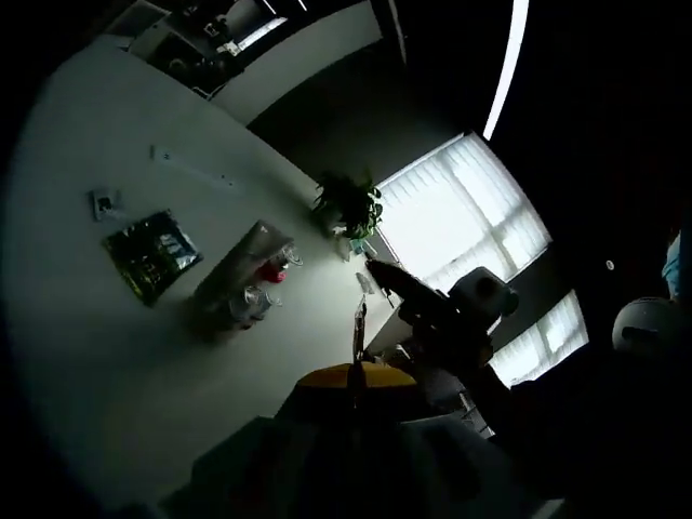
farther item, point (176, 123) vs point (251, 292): point (176, 123)
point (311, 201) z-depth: 4.2 feet
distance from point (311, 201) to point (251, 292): 3.6 feet
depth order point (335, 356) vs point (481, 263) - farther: point (481, 263)
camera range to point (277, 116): 9.1 feet
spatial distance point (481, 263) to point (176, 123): 9.0 feet
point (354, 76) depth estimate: 8.5 feet
